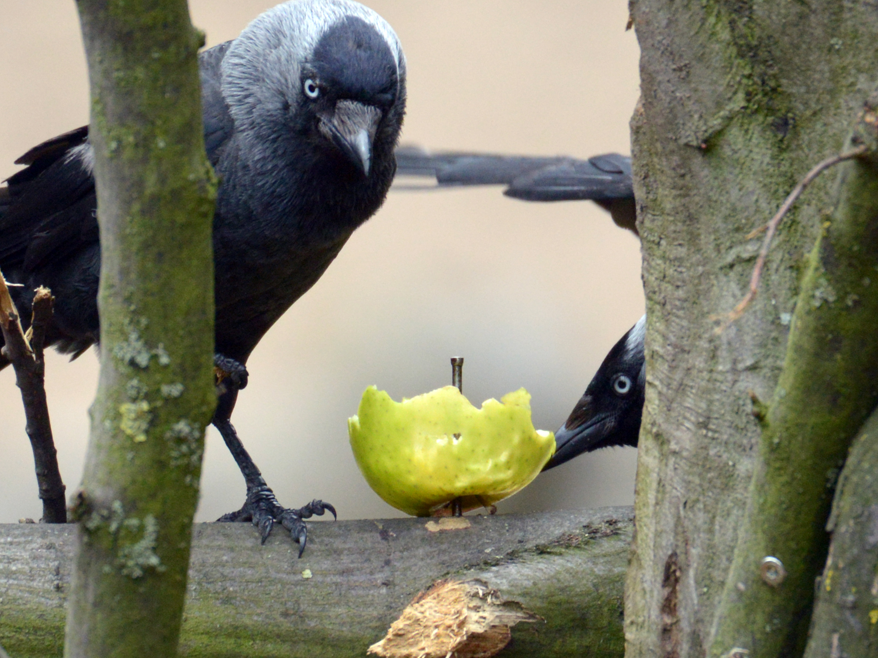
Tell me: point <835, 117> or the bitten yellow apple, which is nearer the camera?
Point <835, 117> is closer to the camera.
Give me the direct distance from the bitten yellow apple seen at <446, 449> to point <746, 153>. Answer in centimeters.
Approximately 14.9 cm.
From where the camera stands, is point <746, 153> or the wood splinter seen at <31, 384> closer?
Point <746, 153>.
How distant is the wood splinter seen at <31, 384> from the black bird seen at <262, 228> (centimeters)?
11.1 cm
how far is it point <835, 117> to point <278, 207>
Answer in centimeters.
They're about 22.7 cm apart.
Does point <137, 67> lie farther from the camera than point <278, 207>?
No
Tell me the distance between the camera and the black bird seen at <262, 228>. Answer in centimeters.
Somewhere near 57.5 cm.
